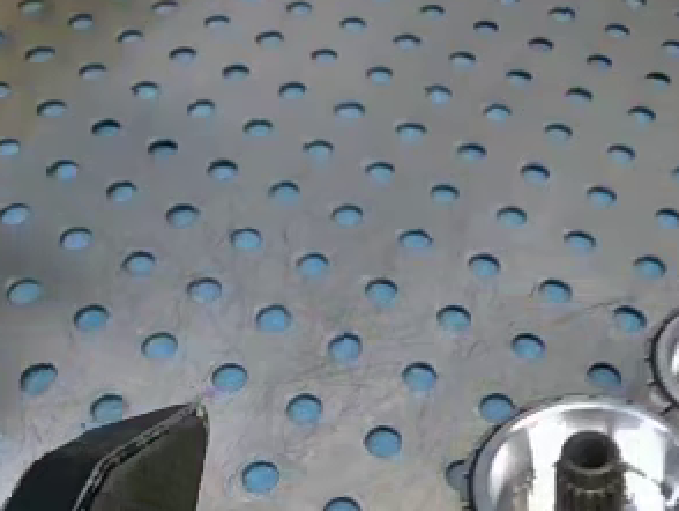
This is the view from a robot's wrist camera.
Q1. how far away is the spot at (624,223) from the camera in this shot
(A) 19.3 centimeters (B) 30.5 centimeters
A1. A

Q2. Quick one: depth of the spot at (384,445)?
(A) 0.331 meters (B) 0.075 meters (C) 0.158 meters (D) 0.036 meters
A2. C

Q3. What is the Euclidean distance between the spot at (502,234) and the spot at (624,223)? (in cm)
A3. 2.7 centimeters

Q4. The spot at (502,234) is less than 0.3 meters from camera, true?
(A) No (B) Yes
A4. B

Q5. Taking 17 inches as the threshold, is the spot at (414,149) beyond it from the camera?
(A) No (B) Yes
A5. A

